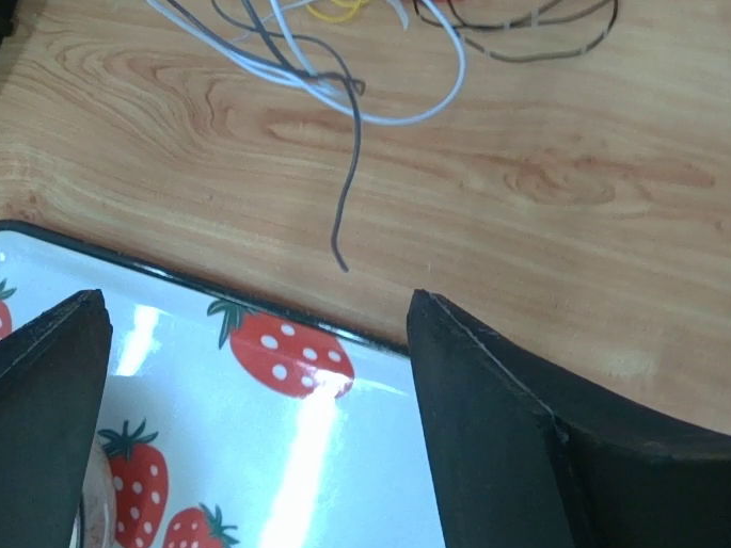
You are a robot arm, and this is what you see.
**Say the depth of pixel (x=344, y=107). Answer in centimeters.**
It's about 35.3 cm away.

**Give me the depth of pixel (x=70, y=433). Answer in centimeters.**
Maybe 11.4 cm.

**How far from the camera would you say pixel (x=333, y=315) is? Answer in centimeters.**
It's 34.0 cm away.

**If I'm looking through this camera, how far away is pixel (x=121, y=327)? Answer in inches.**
The depth is 14.3 in.

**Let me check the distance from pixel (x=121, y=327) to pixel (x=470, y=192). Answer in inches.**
The distance is about 7.7 in.

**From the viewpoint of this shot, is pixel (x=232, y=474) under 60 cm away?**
Yes

